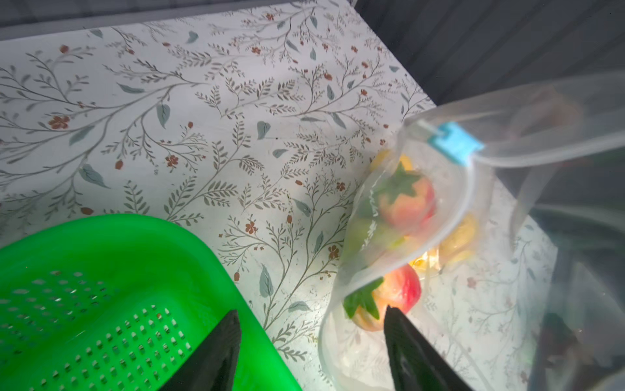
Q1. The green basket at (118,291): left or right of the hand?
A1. left

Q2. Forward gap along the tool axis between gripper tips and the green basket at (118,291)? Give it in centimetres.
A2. 6.5

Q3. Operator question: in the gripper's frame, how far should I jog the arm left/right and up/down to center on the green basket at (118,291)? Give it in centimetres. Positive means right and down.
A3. [-15.4, 5.4]

